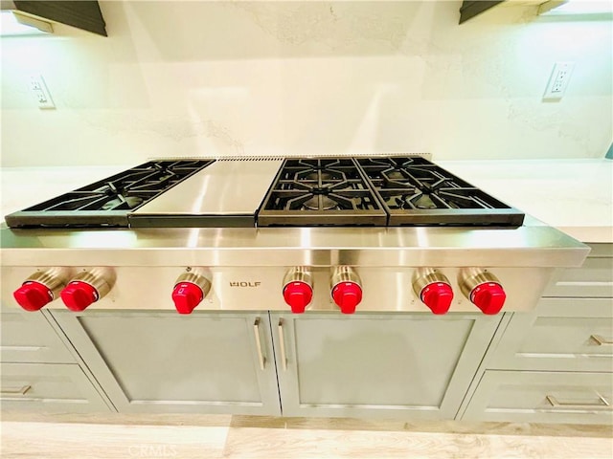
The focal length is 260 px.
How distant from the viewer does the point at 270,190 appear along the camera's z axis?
2.16ft

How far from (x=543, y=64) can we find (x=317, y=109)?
821 millimetres

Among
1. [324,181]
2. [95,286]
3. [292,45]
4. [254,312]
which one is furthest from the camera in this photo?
[292,45]

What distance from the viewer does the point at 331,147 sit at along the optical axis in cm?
108

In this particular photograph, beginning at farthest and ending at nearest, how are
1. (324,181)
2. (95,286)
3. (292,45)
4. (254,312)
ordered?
1. (292,45)
2. (324,181)
3. (254,312)
4. (95,286)

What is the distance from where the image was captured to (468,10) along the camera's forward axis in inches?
32.7

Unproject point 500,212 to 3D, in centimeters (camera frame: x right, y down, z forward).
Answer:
(40, -3, 52)

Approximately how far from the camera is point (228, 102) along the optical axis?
1021mm

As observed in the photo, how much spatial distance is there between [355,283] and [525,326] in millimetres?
541

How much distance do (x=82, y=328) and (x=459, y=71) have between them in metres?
1.46

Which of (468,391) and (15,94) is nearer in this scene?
(468,391)

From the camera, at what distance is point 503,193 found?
0.72m

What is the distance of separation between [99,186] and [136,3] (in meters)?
0.68

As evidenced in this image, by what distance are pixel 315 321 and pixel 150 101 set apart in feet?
3.45

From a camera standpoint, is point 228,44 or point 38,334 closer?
point 38,334

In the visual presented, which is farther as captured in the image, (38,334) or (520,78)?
(520,78)

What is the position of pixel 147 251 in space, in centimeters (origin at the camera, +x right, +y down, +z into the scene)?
(-29, 4, 47)

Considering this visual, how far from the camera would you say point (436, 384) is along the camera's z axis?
0.78 m

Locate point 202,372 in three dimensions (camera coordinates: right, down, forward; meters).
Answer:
(-0.31, 0.43, 0.78)

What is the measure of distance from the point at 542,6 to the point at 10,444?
2.47 meters

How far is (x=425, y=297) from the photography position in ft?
1.46

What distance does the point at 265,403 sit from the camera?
0.84 m

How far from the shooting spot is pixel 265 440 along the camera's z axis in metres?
0.98
